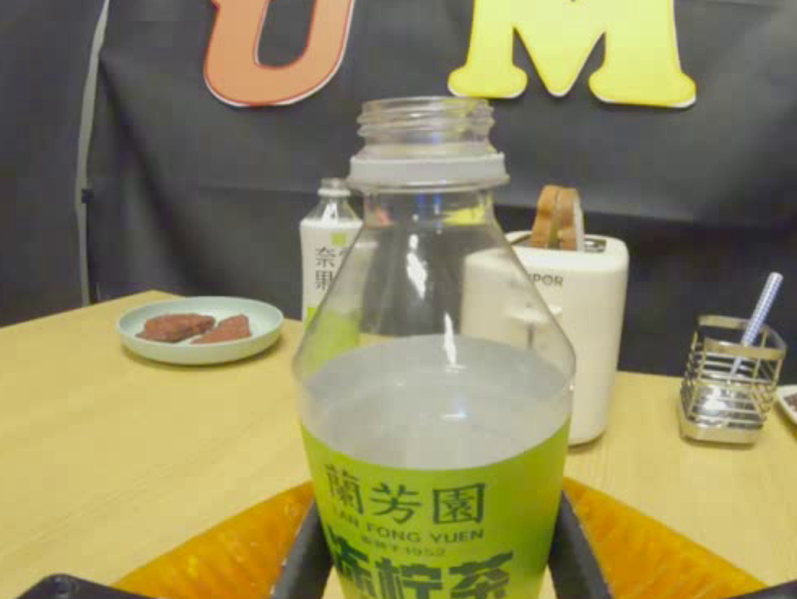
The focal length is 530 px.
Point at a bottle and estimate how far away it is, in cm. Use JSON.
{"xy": [428, 380], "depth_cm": 9.5}
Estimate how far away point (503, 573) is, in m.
0.102
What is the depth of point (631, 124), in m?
0.599
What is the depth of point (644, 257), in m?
0.617
